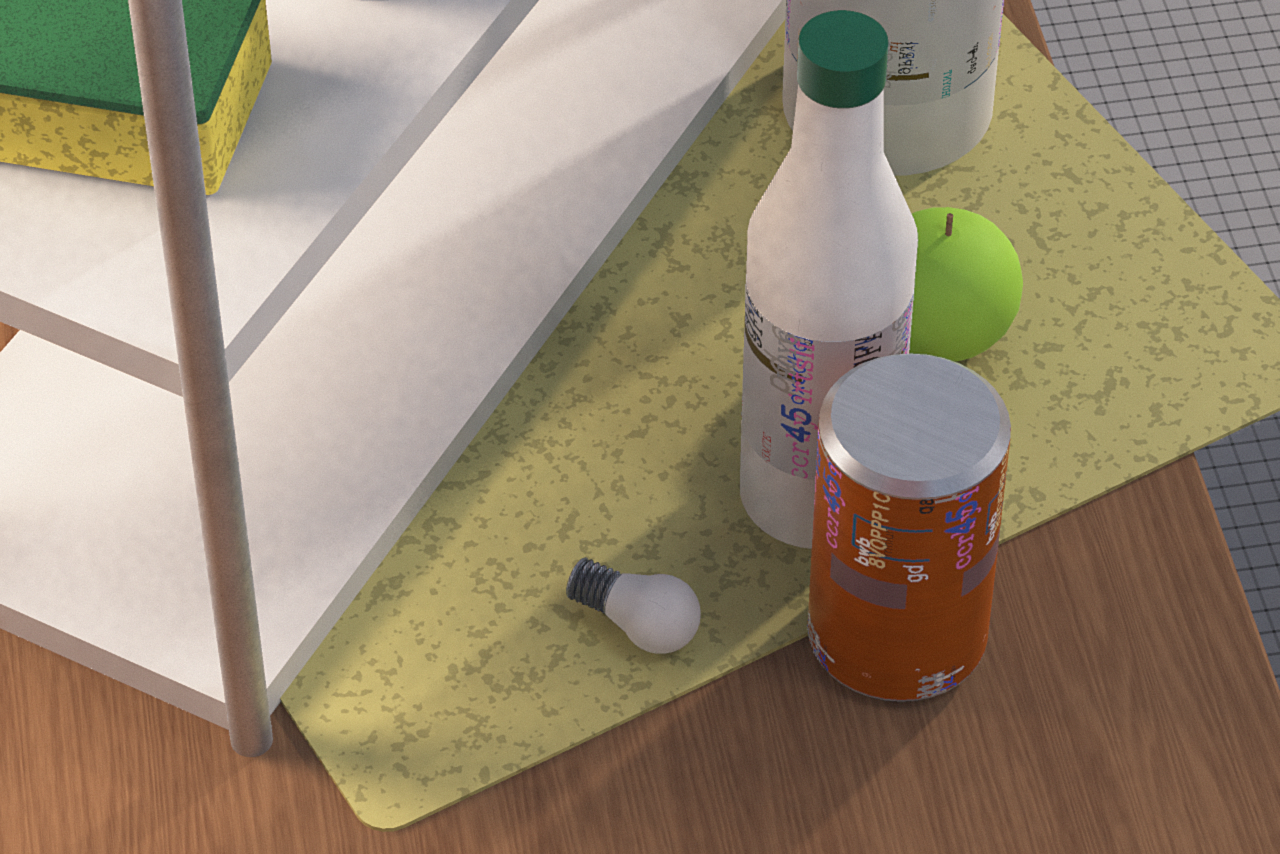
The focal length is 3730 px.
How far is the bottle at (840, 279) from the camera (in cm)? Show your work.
True size ~ 5.9 cm
Endpoints: (746, 273), (913, 285)
Size in the image = sqrt((913 - 746)**2 + (285 - 273)**2) = 167 px
Distance = focal length * true size / size in the image = 3730 * 5.9 / 167 = 131.8 cm
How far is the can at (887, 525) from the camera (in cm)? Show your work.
True size ~ 6.5 cm
Endpoints: (813, 519), (998, 535)
Size in the image = sqrt((998 - 813)**2 + (535 - 519)**2) = 186 px
Distance = focal length * true size / size in the image = 3730 * 6.5 / 186 = 130.3 cm
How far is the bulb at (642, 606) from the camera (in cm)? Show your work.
True size ~ 5.2 cm
Endpoints: (569, 577), (697, 628)
Size in the image = sqrt((697 - 569)**2 + (628 - 577)**2) = 138 px
Distance = focal length * true size / size in the image = 3730 * 5.2 / 138 = 140.6 cm
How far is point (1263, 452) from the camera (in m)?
2.613
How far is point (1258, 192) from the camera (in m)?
2.782
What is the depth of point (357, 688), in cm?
135.6
